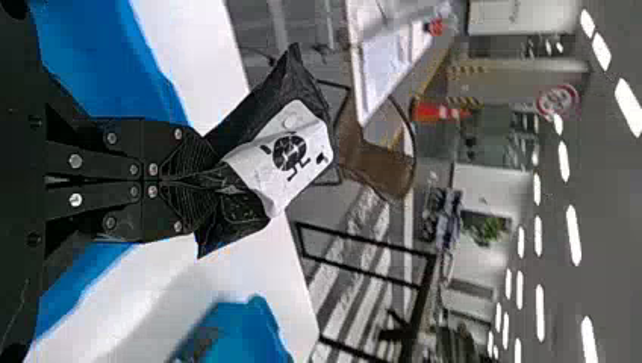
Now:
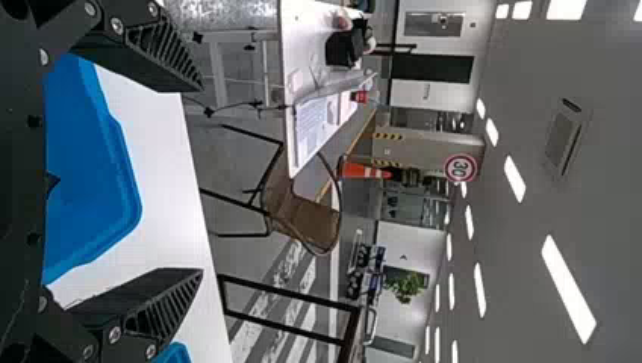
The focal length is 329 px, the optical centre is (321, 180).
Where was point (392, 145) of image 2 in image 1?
[472, 80]
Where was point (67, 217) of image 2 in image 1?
hidden
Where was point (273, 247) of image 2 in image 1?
[345, 194]
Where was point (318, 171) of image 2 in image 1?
[389, 115]
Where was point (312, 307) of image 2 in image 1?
[387, 252]
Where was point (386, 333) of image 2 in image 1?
[464, 276]
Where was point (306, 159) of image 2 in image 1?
[376, 102]
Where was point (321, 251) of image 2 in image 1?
[395, 197]
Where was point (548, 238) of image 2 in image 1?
out of view
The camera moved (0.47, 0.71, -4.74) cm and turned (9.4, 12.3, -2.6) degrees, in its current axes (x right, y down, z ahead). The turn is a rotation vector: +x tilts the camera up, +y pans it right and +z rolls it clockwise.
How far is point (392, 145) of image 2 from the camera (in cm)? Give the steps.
Same point in image 1: (472, 80)
Lens distortion: small
Without the rotation = (472, 80) rotated by (-9.4, -12.3, 2.6) degrees = (392, 146)
Disparity in y = 146 − 145 = 1 px, too small to triangulate
Estimated depth ≈ 815.1 cm
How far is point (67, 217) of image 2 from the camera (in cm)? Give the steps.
Same point in image 1: hidden, so can't triangulate
Estimated depth ≈ 34.6 cm
